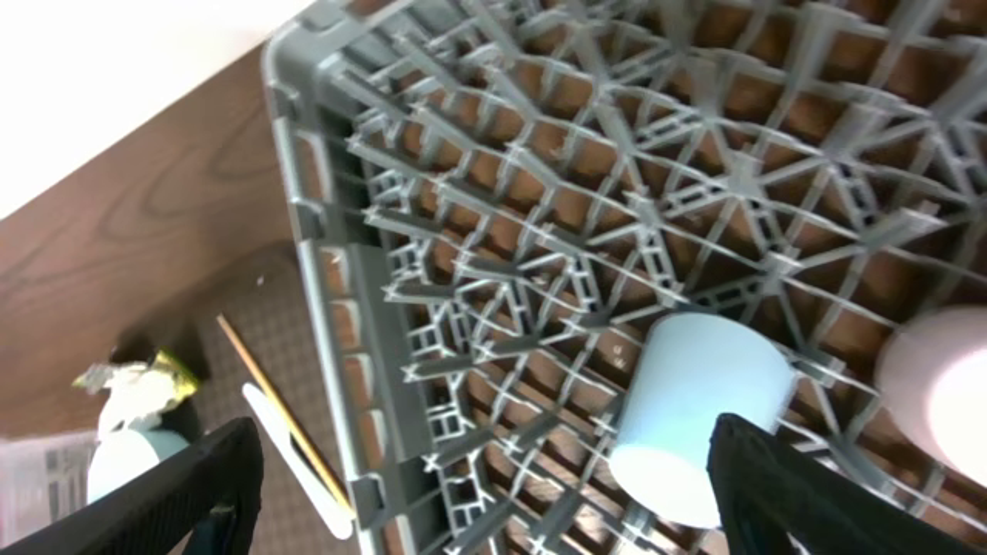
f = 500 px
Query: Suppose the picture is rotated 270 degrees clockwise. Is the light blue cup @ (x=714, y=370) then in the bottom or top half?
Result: top
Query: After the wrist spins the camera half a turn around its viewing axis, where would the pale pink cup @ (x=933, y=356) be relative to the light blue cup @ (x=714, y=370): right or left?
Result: left
